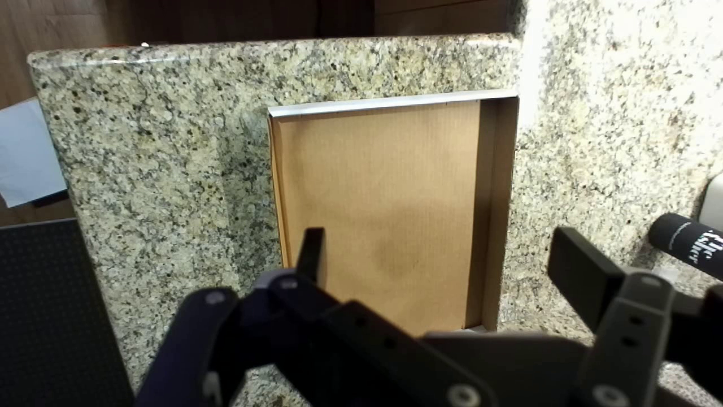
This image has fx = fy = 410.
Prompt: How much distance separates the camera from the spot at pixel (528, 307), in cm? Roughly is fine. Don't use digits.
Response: Seventy-three centimetres.

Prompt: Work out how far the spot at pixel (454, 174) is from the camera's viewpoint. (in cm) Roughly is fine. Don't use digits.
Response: Sixty centimetres.

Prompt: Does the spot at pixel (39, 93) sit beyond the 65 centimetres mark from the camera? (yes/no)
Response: No.

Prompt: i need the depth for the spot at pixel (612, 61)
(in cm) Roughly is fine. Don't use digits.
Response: Sixty centimetres.

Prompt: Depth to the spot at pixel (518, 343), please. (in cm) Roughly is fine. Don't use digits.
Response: Ten centimetres.

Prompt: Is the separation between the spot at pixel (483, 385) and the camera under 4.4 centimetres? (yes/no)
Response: No.

